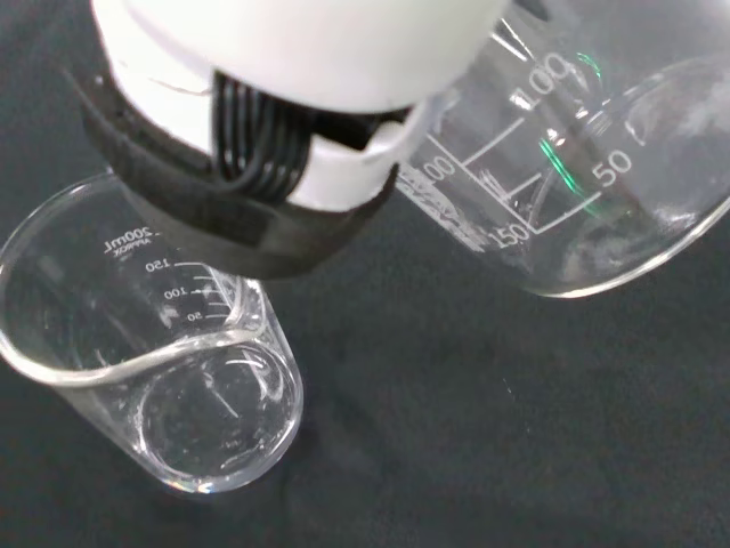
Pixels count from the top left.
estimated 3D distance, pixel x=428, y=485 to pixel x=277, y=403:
6 centimetres.
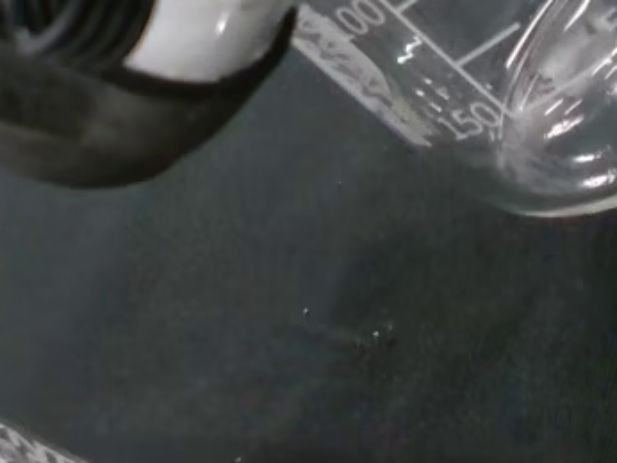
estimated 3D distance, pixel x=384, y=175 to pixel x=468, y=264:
4 centimetres.
